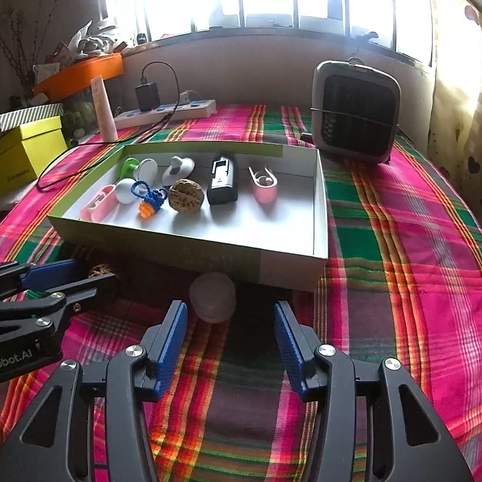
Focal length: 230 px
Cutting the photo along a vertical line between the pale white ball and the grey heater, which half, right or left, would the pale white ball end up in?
Left
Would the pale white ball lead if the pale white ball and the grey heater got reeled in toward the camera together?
Yes
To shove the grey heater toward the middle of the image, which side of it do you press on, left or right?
Right
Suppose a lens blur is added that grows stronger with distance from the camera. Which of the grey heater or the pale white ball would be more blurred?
The grey heater
